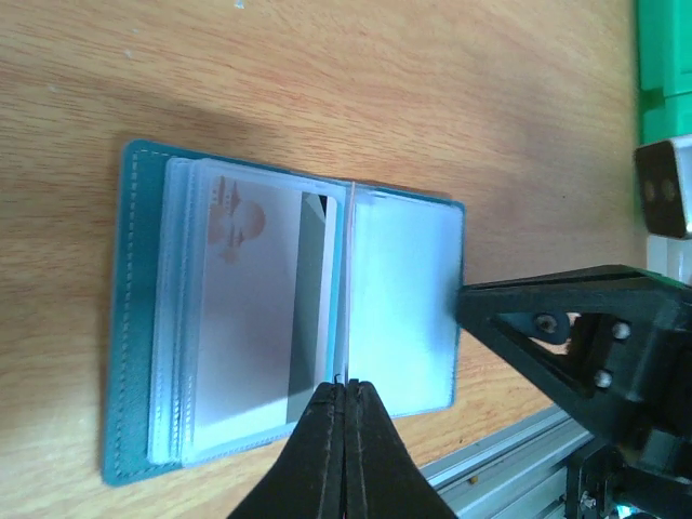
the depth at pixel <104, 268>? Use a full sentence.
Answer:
The depth of pixel <104, 268> is 4.9 in.
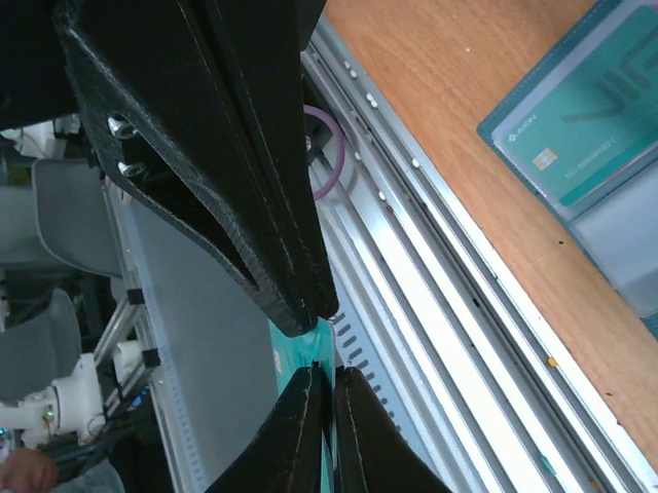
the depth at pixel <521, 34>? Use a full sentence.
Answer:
The depth of pixel <521, 34> is 9.5 in.
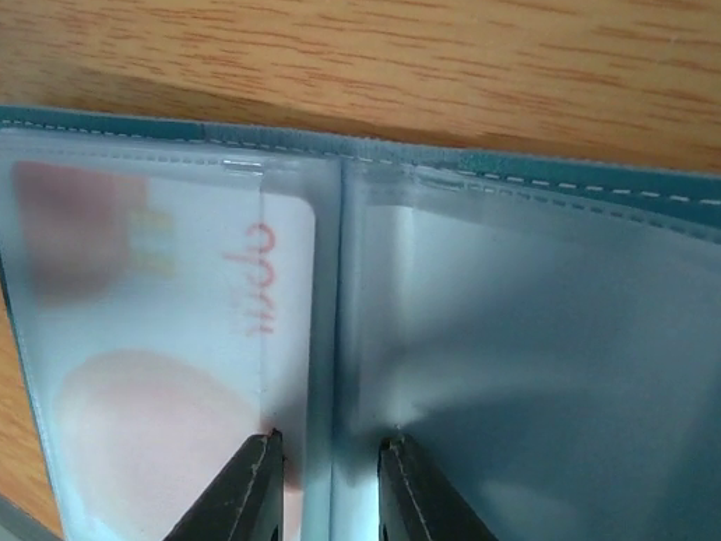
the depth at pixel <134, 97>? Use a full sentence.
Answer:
The depth of pixel <134, 97> is 3.8 in.
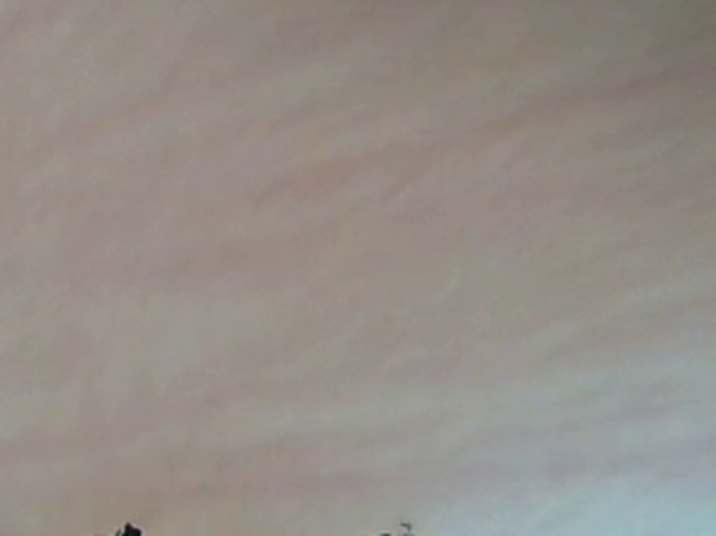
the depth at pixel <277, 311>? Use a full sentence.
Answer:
The depth of pixel <277, 311> is 7.8 in.
